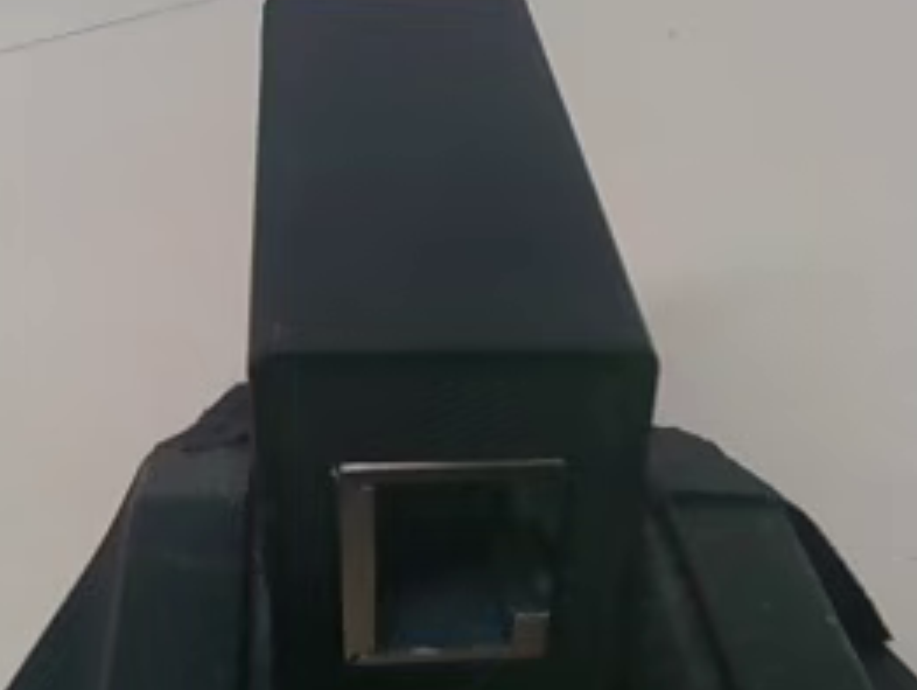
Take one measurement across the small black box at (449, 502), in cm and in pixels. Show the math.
Actual size ≈ 2.0 cm
Opposite edges: (260, 502), (642, 502)
Size in the image = 642 - 260 = 382 px
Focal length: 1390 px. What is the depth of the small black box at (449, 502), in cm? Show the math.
Depth = focal length * actual size / size in the image = 1390 * 2.0 / 382 = 7.3 cm
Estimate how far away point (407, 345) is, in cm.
6.8
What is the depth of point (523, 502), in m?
0.07
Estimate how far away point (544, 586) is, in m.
0.07
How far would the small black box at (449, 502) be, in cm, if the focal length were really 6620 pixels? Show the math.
Depth = focal length * actual size / size in the image = 6620 * 2.0 / 382 = 34.7 cm
